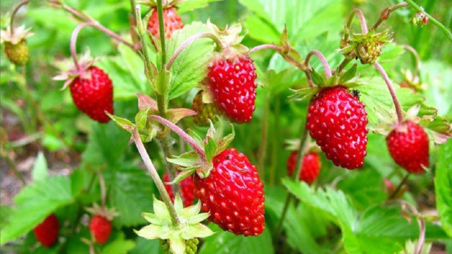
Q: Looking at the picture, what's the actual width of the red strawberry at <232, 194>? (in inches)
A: 0.5 in.
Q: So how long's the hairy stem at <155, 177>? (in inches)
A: 0.8 in.
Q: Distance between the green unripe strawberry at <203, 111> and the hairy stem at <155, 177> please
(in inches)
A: 0.9 in.
